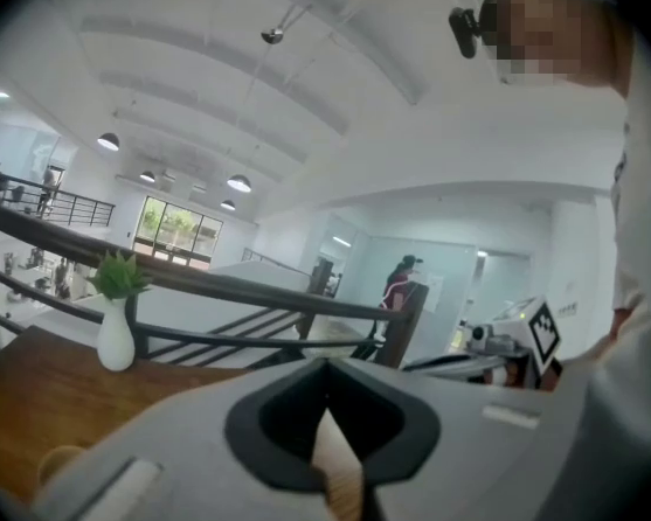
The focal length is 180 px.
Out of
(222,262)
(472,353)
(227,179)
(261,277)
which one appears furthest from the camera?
(222,262)

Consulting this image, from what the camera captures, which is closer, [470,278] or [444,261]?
[470,278]

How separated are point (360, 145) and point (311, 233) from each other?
6.093 ft

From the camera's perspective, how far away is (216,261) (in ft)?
20.232

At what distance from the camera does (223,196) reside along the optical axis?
598.3 centimetres

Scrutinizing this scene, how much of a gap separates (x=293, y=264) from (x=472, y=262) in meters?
3.404

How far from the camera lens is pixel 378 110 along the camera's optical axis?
2336mm

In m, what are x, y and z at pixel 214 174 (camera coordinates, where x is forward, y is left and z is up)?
(5.416, 3.971, 3.154)

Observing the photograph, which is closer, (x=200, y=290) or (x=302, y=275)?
(x=200, y=290)

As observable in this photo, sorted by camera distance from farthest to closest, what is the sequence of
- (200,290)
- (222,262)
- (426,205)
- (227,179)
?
(222,262) > (227,179) > (426,205) > (200,290)

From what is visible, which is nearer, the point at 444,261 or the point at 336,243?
the point at 444,261

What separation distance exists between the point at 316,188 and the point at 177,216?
233.11 inches

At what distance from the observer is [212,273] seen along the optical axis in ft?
1.677

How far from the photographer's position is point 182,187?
4.789 meters

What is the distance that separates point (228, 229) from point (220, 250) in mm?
876

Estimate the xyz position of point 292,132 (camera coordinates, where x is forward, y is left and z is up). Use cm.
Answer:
(335.4, 69.2, 279.3)

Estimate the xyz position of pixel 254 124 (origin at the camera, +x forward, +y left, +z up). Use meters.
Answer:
(3.245, 1.561, 3.064)

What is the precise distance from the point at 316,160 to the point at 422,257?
307.5 centimetres

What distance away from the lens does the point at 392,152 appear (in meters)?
1.918

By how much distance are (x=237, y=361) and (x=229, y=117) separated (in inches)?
184.62

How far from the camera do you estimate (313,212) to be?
363.1 cm

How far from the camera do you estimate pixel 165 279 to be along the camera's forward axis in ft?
1.352

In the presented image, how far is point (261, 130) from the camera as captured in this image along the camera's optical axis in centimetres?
342.1
